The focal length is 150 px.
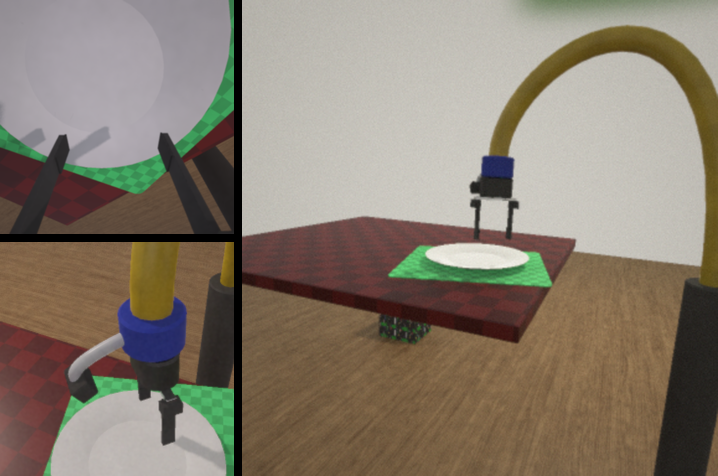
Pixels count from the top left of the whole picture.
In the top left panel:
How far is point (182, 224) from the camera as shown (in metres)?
2.231

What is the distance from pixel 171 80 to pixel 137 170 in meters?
0.145

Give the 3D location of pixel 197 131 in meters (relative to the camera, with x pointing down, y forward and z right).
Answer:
(0.018, 0.192, 0.100)

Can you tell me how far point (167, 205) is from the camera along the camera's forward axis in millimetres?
1973

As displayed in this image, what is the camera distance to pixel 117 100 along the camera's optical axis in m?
0.165

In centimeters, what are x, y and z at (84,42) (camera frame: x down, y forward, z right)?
(-6.7, 13.4, -3.0)

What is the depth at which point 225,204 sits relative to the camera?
36.9 cm

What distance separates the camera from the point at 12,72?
144 millimetres

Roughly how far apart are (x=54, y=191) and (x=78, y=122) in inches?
6.46

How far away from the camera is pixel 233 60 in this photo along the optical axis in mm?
147

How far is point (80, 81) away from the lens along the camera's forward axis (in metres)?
0.153

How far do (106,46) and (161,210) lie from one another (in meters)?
2.379

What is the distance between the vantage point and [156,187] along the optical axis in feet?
5.797

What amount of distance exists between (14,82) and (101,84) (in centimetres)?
8.7

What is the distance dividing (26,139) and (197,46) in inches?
8.01

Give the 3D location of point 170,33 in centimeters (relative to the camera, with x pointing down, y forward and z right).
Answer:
(-7.1, 12.8, 4.5)

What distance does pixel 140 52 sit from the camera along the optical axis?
139 mm
